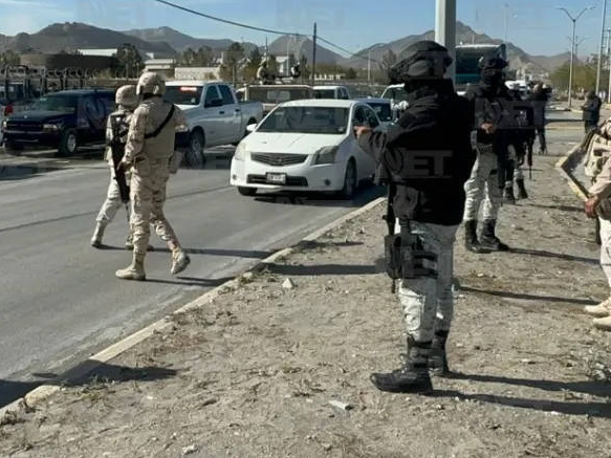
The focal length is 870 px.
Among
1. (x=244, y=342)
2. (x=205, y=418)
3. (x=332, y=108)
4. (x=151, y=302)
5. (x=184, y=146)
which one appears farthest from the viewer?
(x=184, y=146)

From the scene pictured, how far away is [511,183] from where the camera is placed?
491 inches

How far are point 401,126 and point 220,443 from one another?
184 cm

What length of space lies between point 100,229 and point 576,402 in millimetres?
5518

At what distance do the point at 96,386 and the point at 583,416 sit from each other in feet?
8.35

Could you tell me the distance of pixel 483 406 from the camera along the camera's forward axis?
4765 millimetres

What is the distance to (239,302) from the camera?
680cm

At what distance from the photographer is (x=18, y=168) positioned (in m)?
19.1

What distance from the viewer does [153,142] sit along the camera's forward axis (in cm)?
755

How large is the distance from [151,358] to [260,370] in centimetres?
70

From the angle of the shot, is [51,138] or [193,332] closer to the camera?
[193,332]

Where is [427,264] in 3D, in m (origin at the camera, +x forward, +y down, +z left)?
(4.72, 0.18, -0.62)

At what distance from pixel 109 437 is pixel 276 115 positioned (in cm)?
1087

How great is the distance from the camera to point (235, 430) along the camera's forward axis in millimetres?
4245

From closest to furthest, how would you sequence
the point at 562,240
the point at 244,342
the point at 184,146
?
the point at 244,342 → the point at 562,240 → the point at 184,146

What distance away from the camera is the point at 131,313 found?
266 inches

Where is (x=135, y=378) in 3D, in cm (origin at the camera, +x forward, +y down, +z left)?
(497, 86, 98)

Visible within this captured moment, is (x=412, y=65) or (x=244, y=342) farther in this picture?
(x=244, y=342)

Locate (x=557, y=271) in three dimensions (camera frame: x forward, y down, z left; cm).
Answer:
(841, 38, -226)

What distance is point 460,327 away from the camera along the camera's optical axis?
623 centimetres

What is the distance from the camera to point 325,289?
7.32 metres

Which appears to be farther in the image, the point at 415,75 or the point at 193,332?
the point at 193,332

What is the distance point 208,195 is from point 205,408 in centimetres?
973
